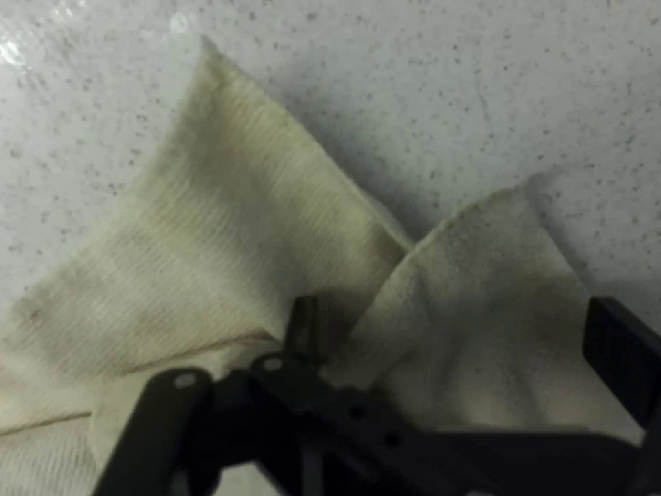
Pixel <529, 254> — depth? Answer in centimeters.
About 15.8cm.
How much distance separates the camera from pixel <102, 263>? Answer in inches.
The camera is 6.0in from pixel <102, 263>.
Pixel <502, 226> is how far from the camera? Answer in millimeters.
Pixel <502, 226> sits about 155mm away.
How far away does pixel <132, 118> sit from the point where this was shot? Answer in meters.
I'd say 0.156m.
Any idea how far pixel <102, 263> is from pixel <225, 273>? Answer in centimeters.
Roughly 3.8cm.
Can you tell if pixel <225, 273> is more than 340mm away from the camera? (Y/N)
N
